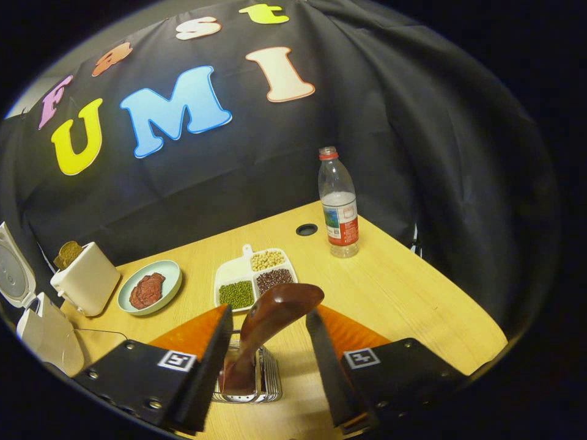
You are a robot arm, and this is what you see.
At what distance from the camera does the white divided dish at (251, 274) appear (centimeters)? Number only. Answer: 35.9
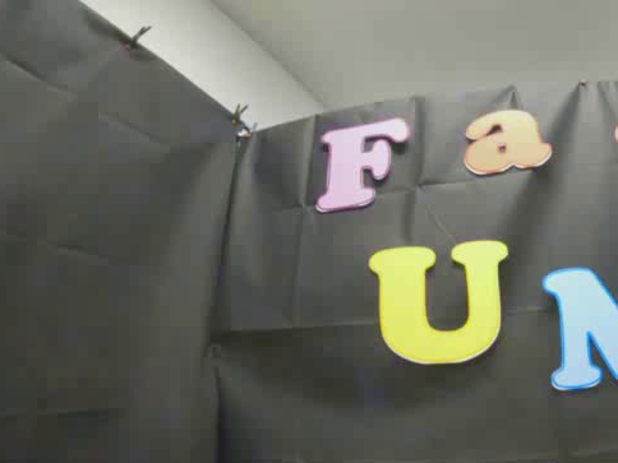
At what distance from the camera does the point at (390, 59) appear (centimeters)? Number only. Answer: 297.3
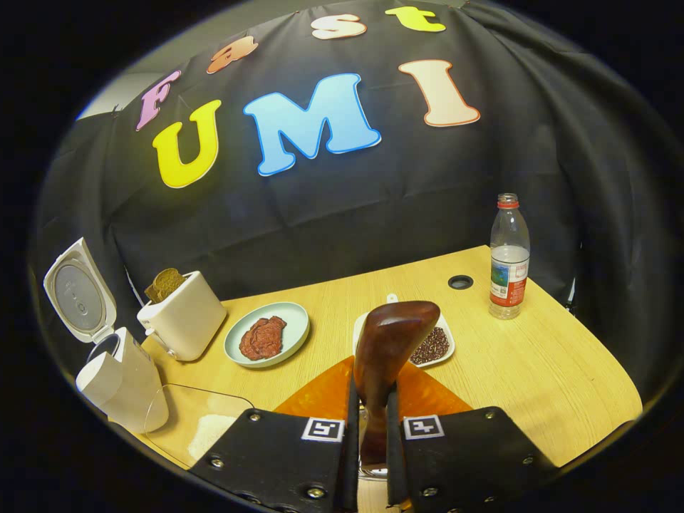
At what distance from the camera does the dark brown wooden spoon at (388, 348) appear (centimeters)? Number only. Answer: 7.5
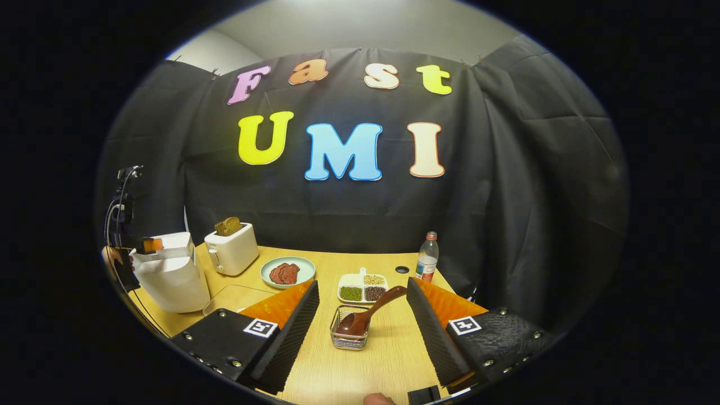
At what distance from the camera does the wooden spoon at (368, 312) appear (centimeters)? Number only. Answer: 28.4
